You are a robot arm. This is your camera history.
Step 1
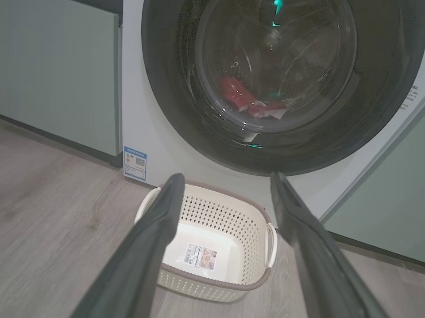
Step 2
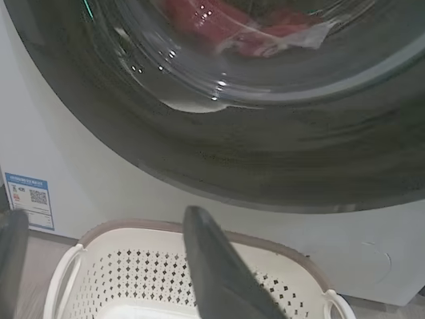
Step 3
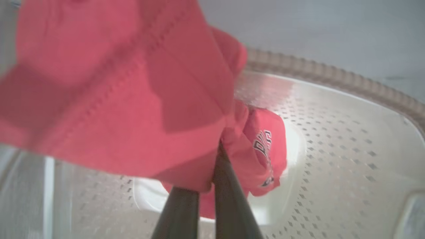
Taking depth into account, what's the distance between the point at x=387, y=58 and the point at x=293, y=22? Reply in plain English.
The distance separating the point at x=387, y=58 and the point at x=293, y=22 is roughly 121 mm.
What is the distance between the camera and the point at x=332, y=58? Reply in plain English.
From the lens, the point at x=332, y=58 is about 199 mm away.
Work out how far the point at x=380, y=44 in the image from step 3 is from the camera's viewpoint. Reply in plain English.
The point at x=380, y=44 in the image from step 3 is at a depth of 146 mm.
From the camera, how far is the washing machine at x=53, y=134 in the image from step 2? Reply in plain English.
From the look of it, the washing machine at x=53, y=134 in the image from step 2 is 492 mm from the camera.
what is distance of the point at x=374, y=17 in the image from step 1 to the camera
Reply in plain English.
The point at x=374, y=17 in the image from step 1 lies at roughly 323 mm from the camera.
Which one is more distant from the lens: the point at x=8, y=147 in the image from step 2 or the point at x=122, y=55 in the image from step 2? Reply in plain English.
From the camera's viewpoint, the farther of the point at x=8, y=147 in the image from step 2 and the point at x=122, y=55 in the image from step 2 is the point at x=8, y=147 in the image from step 2.
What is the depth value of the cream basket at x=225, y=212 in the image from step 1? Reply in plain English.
Looking through the camera, the cream basket at x=225, y=212 in the image from step 1 is about 633 mm away.
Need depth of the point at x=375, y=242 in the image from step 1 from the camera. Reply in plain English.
The z-distance from the camera to the point at x=375, y=242 in the image from step 1 is 641 mm.
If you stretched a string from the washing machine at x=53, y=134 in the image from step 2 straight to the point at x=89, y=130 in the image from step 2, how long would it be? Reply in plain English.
Between the washing machine at x=53, y=134 in the image from step 2 and the point at x=89, y=130 in the image from step 2, the distance is 83 mm.
